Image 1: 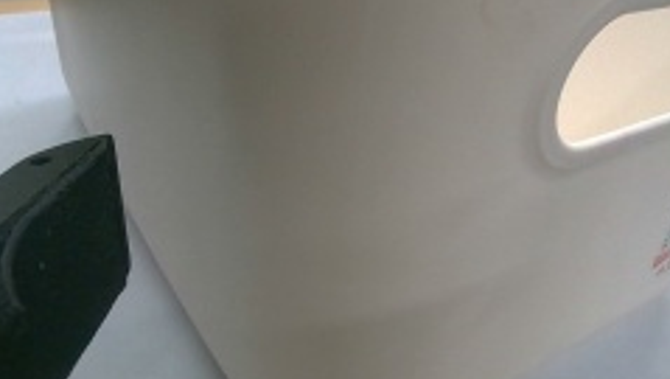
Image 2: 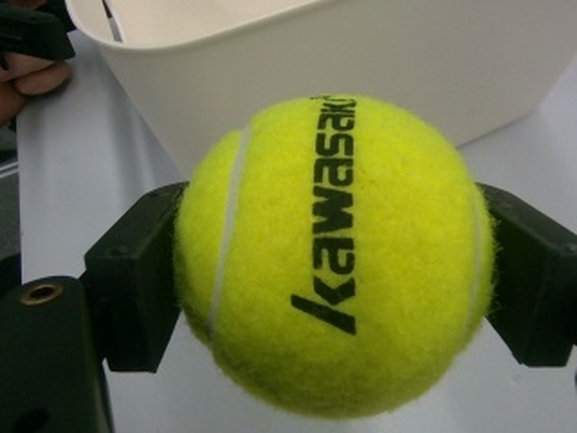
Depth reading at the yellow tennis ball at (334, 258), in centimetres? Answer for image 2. 6.4
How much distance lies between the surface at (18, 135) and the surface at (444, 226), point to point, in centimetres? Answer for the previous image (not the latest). 23.0
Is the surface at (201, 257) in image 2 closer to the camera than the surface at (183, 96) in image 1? Yes.
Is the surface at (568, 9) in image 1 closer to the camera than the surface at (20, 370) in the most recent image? No.
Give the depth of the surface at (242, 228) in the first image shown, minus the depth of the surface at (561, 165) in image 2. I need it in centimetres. -13.0
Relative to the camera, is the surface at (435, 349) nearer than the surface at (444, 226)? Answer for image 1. No.
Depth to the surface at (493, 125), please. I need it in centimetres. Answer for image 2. 24.7
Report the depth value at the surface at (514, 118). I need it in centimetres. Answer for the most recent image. 25.4
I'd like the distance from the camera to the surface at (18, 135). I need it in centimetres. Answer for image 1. 27.6
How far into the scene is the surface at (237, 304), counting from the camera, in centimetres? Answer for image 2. 6.7
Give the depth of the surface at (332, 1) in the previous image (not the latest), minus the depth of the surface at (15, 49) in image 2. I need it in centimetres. -13.1
